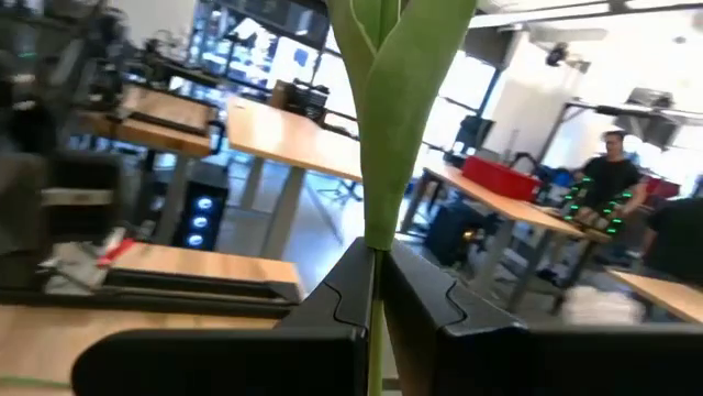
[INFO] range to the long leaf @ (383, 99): 0.09 meters
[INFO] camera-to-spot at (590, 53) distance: 4.45 meters
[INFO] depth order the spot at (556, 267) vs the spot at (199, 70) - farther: the spot at (556, 267)
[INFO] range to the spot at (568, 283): 3.16 meters
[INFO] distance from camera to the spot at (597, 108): 3.66 meters
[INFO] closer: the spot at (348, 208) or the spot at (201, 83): the spot at (201, 83)
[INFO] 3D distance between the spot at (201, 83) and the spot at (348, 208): 2.00 meters
